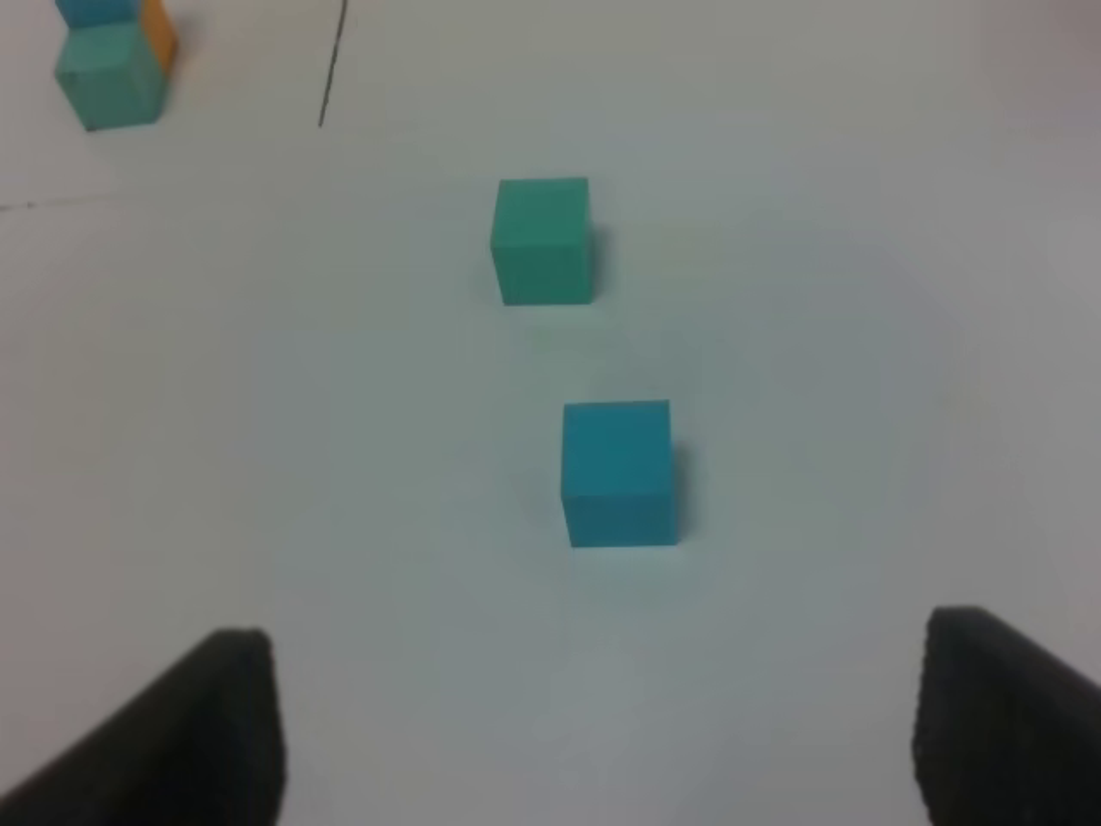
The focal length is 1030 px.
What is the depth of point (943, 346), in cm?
42.5
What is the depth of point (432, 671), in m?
0.35
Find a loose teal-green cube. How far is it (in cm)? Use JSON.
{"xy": [546, 241], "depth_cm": 42.3}
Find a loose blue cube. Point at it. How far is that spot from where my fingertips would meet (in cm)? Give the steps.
Where the fingertips would meet: pixel (587, 685), depth: about 12.0 cm
Loose blue cube: pixel (618, 474), depth: about 35.0 cm
Ahead = object depth - fingertip depth = 35.0 - 12.0 = 23.0 cm
Right of the fingertips: about 2.0 cm
Down from the fingertips: about -1.2 cm
Total distance = sqrt(ahead^2 + right^2 + down^2) = sqrt(23.0^2 + 2.0^2 + (-1.2)^2) = 23.1 cm
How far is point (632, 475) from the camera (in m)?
0.35
